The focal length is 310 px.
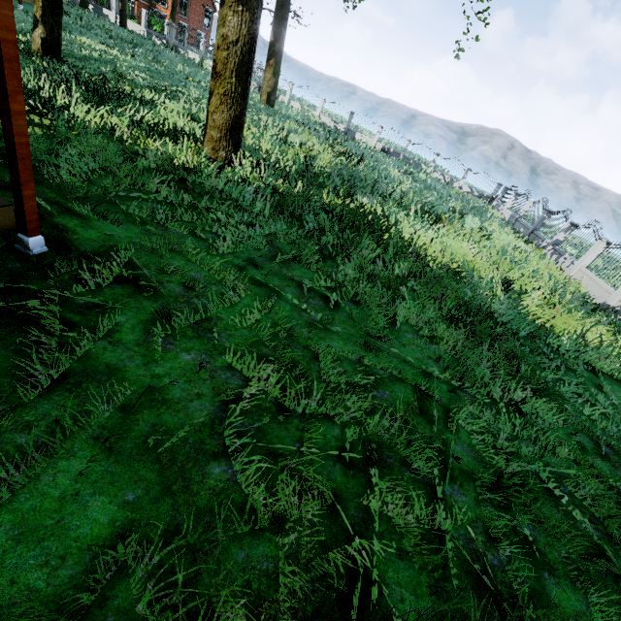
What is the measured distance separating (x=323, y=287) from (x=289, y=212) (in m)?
3.08

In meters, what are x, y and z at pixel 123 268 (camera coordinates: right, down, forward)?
(-2.35, -0.53, 3.91)

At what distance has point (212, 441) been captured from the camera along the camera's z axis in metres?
2.64

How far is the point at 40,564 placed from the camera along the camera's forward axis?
1745 millimetres

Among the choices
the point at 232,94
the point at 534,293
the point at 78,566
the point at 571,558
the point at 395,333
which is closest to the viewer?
the point at 78,566

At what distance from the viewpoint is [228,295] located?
4129mm

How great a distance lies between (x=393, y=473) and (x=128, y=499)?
228 cm

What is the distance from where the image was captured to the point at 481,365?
512 cm

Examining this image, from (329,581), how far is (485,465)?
7.35 feet

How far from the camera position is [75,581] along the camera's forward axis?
1.74m

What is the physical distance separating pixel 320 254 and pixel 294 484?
14.9ft

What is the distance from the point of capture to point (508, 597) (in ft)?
8.39

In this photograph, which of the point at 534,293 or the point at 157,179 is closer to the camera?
the point at 157,179

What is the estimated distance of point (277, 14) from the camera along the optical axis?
2053cm

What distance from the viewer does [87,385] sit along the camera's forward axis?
103 inches

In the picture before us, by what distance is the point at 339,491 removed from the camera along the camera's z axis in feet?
8.91

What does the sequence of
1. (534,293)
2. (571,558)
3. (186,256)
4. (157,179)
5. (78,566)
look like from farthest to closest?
(534,293) → (157,179) → (186,256) → (571,558) → (78,566)

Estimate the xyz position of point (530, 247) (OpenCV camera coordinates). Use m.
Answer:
(12.07, -3.44, 17.05)

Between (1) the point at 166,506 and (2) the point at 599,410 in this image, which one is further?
(2) the point at 599,410

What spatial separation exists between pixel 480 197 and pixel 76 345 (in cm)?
3476

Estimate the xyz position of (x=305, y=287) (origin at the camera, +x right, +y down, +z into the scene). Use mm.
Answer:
(-88, -377, 5137)

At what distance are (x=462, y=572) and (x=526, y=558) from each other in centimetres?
65

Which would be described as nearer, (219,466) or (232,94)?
(219,466)
